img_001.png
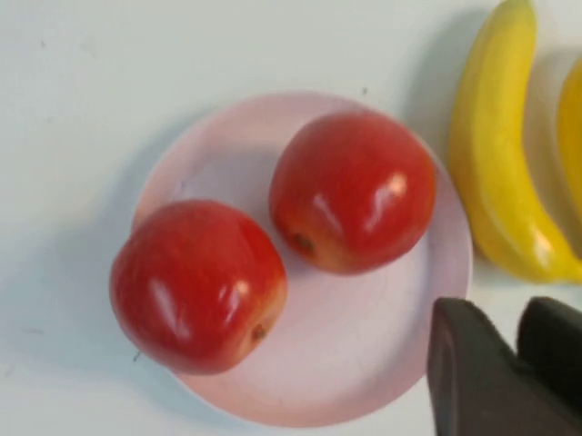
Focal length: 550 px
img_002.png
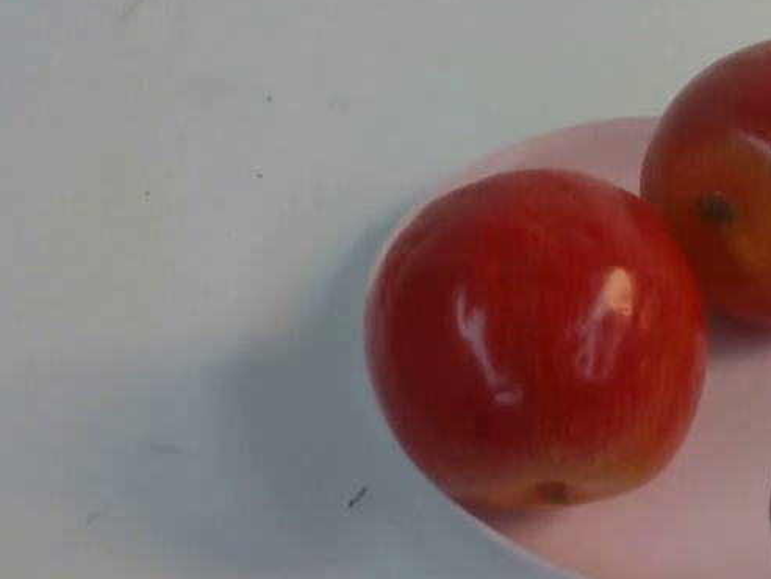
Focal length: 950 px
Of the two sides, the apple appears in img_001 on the left.
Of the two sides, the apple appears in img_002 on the right.
